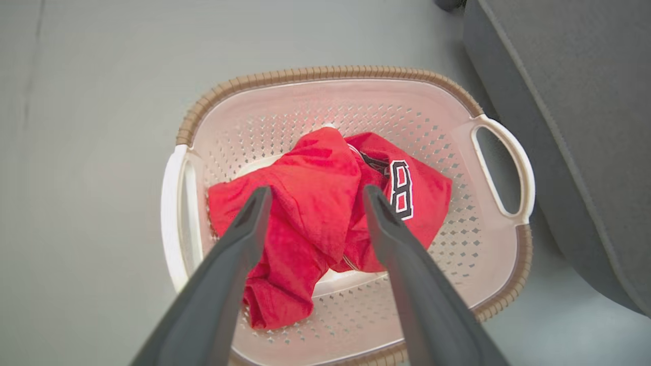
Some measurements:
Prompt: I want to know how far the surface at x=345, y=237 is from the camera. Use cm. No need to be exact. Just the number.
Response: 23

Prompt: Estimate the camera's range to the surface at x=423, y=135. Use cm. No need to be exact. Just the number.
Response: 30

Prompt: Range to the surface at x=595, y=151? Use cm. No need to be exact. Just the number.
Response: 28

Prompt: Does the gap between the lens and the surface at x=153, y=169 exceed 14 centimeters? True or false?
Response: true

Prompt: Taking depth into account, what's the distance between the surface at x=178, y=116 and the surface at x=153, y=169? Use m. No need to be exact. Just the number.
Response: 0.08

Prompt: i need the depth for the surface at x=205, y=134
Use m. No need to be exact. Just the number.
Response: 0.20

